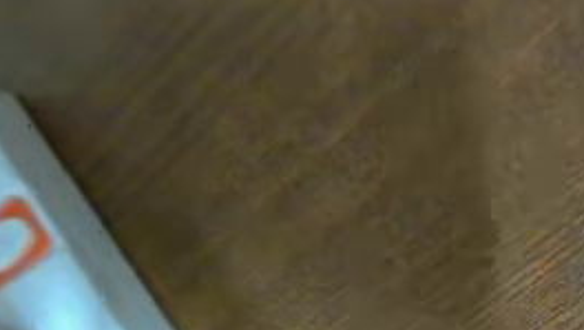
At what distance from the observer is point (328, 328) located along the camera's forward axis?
173 millimetres

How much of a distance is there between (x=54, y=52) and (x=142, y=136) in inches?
1.41

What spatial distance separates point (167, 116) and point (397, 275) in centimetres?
7.3

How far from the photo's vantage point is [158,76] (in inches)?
7.58

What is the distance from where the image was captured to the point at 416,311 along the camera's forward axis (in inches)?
6.45

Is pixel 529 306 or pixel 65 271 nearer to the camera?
pixel 529 306

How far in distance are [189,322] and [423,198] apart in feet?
0.233

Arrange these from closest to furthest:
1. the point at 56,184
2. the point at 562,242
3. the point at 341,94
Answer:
the point at 562,242 < the point at 341,94 < the point at 56,184

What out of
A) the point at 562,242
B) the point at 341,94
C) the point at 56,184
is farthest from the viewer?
the point at 56,184

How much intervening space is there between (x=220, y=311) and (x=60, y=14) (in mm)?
91

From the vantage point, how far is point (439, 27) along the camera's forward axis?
16.2 cm

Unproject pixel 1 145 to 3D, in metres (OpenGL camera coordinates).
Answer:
(-0.071, 0.004, -0.189)

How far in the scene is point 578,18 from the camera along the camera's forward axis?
149 millimetres

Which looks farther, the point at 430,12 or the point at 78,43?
the point at 78,43

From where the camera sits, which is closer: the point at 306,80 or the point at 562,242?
the point at 562,242

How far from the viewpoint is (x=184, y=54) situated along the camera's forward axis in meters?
0.189

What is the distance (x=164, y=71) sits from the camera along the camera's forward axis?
0.192 metres

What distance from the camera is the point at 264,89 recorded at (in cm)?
18.0

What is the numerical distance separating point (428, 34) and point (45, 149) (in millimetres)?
105

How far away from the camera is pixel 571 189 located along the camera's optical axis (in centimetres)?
14.9

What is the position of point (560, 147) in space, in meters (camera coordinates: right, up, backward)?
(0.058, 0.004, -0.150)

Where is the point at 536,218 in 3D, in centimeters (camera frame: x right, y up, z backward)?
(5.4, -1.1, -15.2)

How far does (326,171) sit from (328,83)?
21 millimetres
